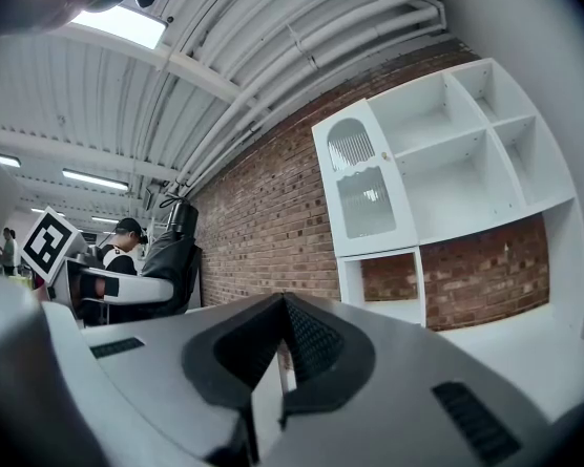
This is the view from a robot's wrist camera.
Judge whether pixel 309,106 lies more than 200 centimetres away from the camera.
No.
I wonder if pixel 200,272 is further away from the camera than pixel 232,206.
Yes.
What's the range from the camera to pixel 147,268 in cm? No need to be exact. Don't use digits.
Fifteen centimetres.
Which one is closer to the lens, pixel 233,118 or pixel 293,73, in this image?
Pixel 293,73.
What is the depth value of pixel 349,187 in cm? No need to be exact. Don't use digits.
Fifty-eight centimetres.
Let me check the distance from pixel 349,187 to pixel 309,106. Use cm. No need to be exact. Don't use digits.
One hundred one centimetres.
